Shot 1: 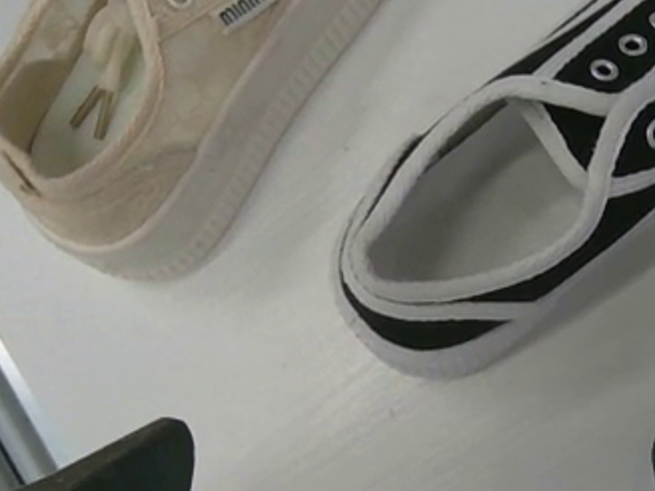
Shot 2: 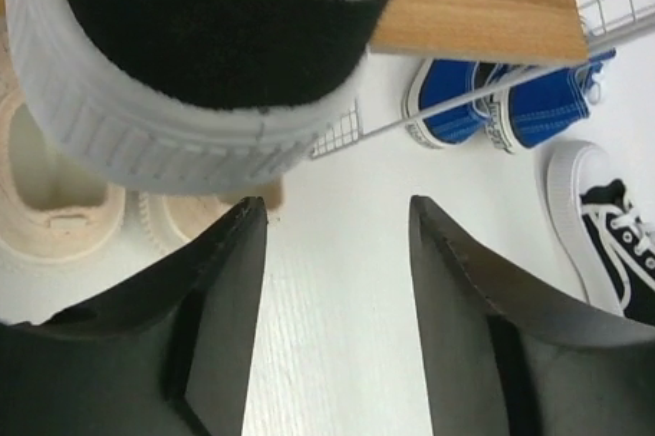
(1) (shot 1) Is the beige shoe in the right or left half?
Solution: left
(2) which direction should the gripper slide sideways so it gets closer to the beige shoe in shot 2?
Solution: left
